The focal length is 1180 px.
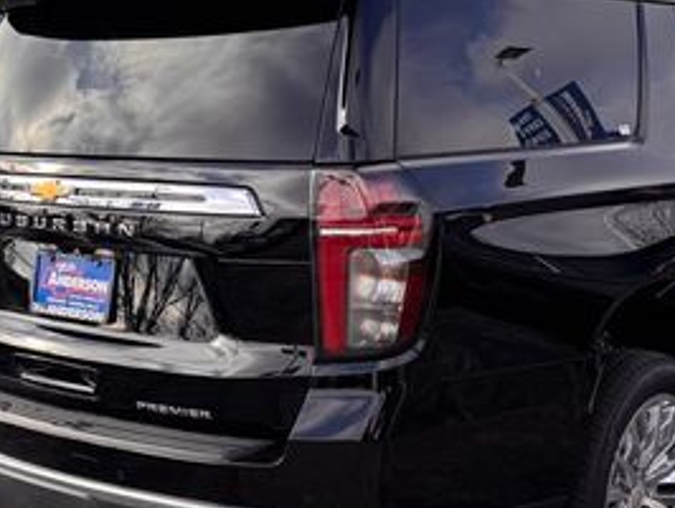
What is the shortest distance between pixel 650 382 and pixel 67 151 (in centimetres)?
174

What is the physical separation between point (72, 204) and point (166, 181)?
1.06 feet

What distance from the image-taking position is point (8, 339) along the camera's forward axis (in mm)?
3300

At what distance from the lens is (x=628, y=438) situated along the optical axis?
10.9 ft

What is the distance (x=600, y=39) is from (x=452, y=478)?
57.9 inches

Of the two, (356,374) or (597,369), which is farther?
(597,369)

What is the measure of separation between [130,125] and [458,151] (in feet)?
2.77

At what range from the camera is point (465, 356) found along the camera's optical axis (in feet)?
9.21

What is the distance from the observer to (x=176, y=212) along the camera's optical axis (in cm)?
287

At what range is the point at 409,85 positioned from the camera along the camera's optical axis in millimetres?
2869

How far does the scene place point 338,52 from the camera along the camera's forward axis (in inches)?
111

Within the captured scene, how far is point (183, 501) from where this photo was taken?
283 centimetres

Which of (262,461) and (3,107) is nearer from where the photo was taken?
(262,461)

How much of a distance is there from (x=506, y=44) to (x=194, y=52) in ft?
2.72

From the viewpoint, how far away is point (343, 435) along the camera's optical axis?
2658mm

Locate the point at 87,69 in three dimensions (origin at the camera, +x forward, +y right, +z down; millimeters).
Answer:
(3298, -672, -495)

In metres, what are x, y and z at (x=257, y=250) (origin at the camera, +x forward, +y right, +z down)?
(2.75, -0.18, -0.01)

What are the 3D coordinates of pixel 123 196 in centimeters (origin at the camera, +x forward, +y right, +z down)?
(296, -52, -14)

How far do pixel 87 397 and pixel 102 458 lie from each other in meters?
0.18

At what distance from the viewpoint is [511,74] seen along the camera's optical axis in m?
3.18
